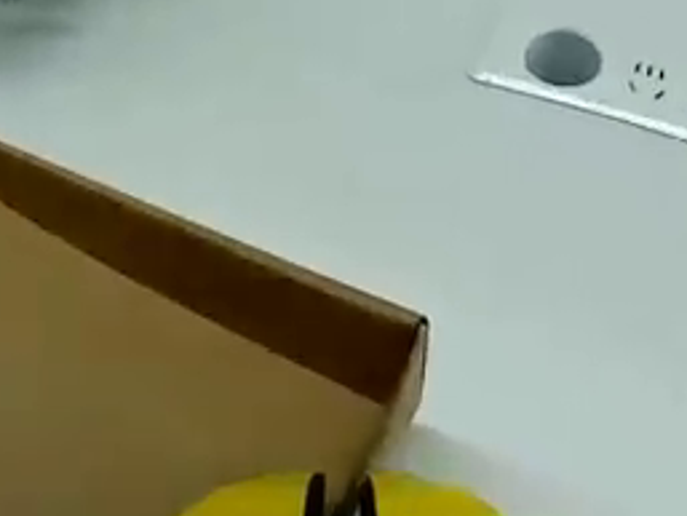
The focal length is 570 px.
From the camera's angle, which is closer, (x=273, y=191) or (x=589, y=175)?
(x=589, y=175)

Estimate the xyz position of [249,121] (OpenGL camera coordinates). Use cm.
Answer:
(-4.9, 7.2, -28.8)

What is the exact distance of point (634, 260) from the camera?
20.2 centimetres

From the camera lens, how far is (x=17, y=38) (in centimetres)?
42.6

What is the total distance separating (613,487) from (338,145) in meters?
0.191

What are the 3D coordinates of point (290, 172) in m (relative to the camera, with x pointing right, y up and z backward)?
(-0.025, 0.041, -0.265)

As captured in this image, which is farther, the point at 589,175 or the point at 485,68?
the point at 485,68

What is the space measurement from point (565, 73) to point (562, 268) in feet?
0.349

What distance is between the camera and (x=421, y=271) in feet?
0.736

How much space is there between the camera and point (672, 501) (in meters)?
0.158

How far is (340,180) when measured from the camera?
0.836 feet

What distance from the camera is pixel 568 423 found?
0.599ft

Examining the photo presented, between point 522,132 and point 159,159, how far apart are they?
0.189 metres

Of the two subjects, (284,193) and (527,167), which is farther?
(284,193)

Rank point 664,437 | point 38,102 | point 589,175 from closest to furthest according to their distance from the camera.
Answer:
point 664,437, point 589,175, point 38,102

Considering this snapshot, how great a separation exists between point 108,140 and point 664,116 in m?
0.305

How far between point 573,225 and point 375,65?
13.5 centimetres

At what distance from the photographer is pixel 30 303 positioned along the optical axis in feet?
0.683

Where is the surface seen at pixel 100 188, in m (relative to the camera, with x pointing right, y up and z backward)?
(-0.091, 0.025, -0.196)

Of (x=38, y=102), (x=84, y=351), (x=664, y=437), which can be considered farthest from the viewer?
(x=38, y=102)

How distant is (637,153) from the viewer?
22.2 centimetres

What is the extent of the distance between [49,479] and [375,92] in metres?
0.226

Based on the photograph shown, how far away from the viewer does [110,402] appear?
17.8 centimetres
